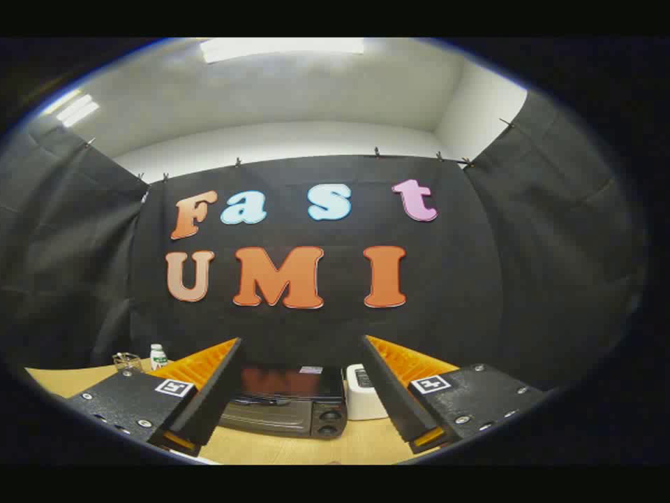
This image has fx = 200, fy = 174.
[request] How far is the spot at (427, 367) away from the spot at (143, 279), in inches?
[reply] 47 inches
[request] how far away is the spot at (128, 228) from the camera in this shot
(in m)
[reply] 0.58 meters
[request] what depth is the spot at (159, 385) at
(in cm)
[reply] 4 centimeters
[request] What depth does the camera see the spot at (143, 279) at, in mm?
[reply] 634 millimeters
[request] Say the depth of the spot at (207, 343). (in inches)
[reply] 28 inches
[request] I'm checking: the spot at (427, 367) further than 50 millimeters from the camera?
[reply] yep
